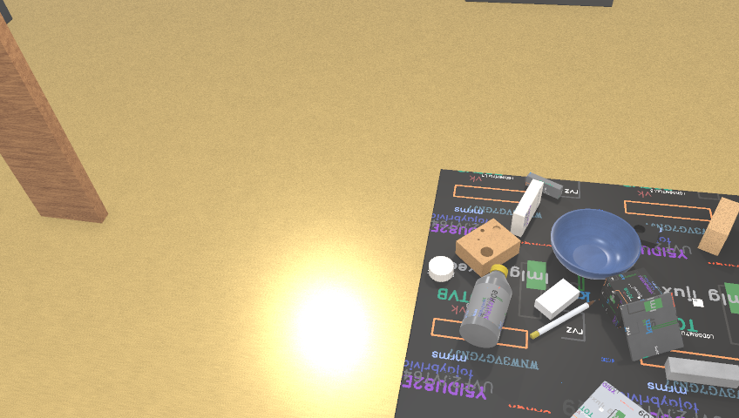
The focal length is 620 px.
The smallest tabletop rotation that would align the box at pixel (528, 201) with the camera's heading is 34 deg.
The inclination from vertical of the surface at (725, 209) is 90 deg.
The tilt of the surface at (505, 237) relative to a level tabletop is 0 deg.
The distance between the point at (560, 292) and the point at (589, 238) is 16 centimetres.
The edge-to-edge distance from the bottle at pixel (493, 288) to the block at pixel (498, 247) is 1 centimetre.
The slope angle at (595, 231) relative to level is 44 deg.
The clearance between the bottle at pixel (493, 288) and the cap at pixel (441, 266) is 6 centimetres.
